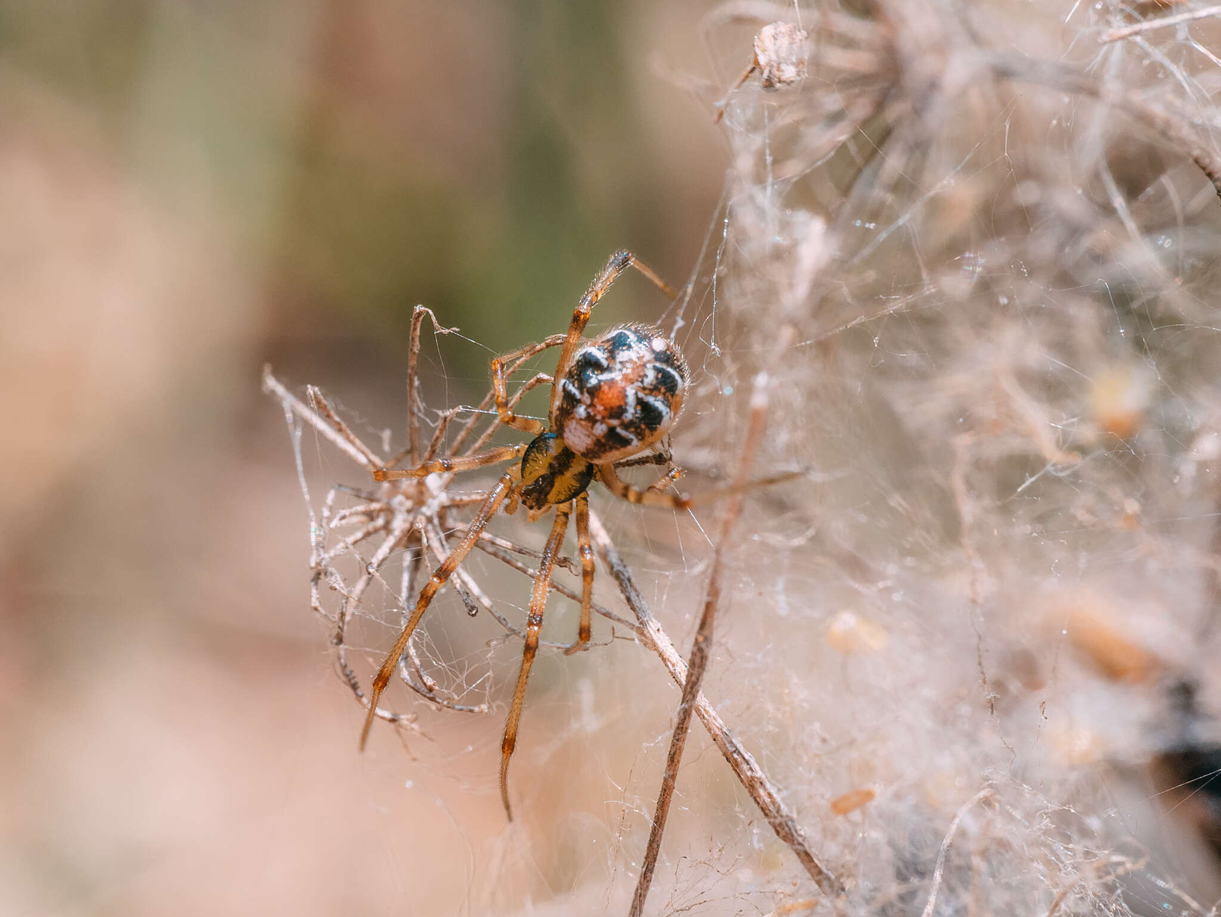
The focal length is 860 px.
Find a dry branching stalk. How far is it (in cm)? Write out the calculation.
Position in the image: (428, 526)
Edge pixels: (263, 380), (839, 888)
Apparent size = √((839 - 263)² + (888 - 380)²) = 768 px
Physical size ≈ 1.5 cm
Distance from the camera = focal length · physical size / apparent size = 860 · 1.5 / 768 = 1.7 cm
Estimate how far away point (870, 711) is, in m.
0.02
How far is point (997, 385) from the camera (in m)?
0.02
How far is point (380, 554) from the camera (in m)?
0.02
